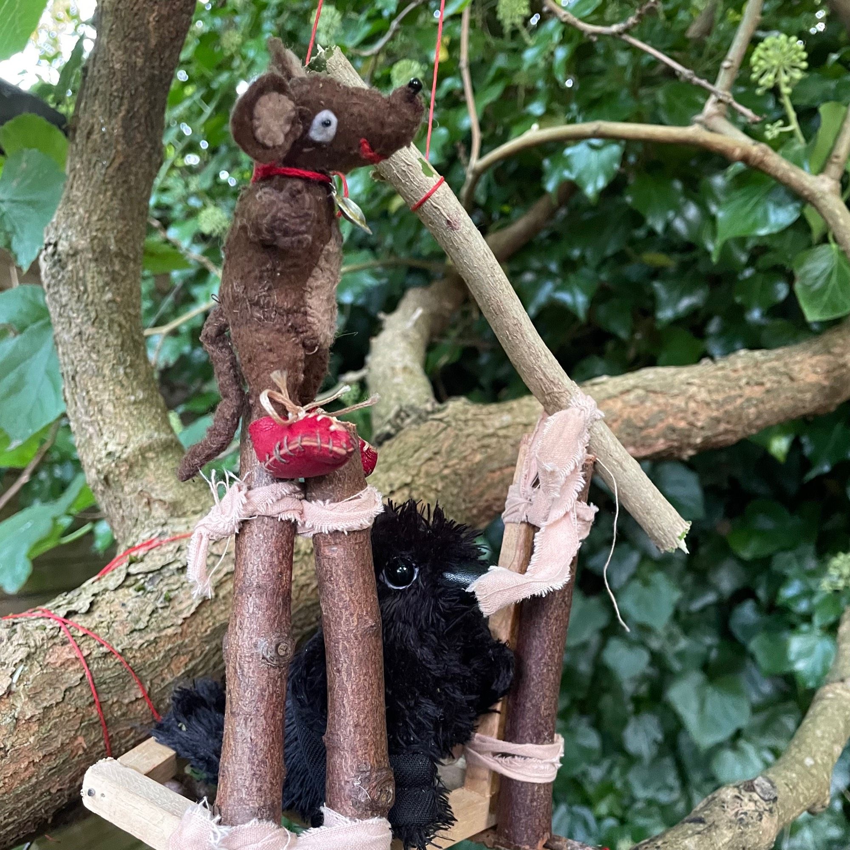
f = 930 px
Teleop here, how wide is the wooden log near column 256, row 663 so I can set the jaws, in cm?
1.9 centimetres
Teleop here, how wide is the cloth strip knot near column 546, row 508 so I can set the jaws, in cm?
3.3 centimetres
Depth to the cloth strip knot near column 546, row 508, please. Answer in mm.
362 millimetres
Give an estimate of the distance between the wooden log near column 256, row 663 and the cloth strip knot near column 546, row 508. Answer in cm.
12.8 centimetres
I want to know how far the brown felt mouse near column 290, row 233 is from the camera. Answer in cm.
28.4 centimetres
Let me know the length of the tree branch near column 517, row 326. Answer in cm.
23.2 centimetres
